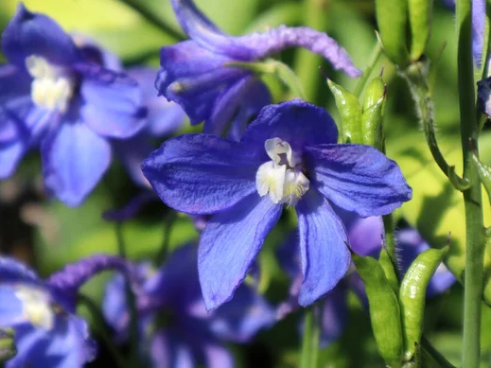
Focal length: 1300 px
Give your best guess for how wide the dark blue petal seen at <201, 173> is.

1.1 cm

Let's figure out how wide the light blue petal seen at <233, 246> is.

0.8 cm

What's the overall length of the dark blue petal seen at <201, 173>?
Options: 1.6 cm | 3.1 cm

1.6 cm

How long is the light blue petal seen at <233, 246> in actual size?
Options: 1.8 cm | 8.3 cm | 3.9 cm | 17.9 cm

1.8 cm

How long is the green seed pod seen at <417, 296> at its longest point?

1.5 cm

